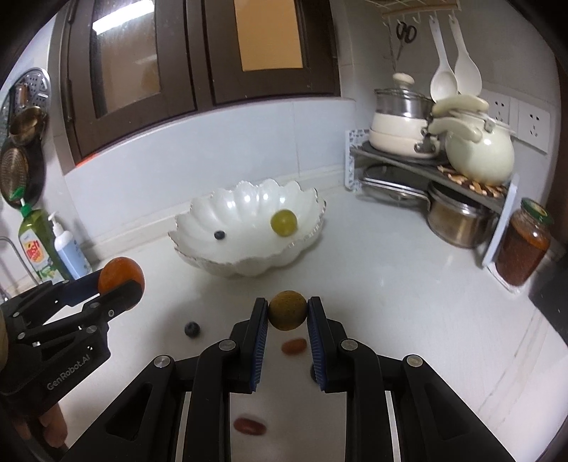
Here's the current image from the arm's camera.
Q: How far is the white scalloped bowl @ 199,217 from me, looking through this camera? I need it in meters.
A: 0.436 meters
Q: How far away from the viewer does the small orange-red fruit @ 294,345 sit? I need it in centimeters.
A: 22.9 centimeters
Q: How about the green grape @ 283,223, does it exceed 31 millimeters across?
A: Yes
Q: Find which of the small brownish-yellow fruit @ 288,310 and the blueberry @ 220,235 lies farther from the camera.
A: The blueberry
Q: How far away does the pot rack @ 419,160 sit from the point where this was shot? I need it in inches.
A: 14.2 inches
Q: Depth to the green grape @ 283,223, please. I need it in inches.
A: 15.2 inches
